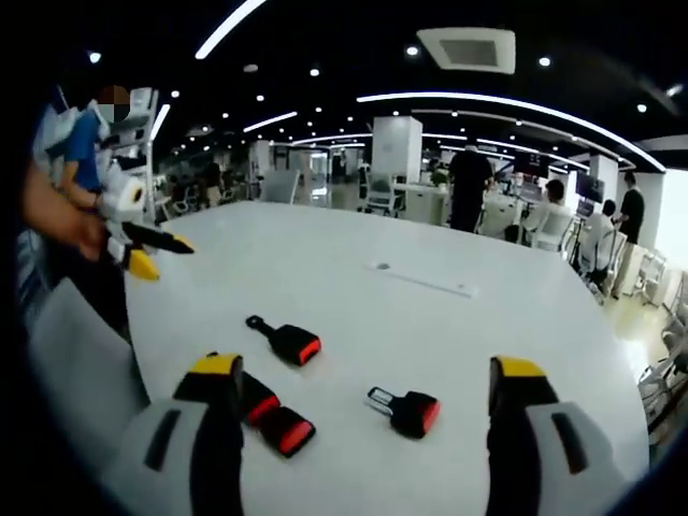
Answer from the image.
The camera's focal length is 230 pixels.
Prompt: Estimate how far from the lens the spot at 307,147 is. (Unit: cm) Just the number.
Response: 601

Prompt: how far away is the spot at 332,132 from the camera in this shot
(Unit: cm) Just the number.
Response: 584

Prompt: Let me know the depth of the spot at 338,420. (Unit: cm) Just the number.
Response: 22

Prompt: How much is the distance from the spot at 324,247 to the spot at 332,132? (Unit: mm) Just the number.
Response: 6309

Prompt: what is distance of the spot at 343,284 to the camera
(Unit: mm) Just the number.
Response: 528

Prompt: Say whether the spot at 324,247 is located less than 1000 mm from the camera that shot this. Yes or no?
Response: Yes.

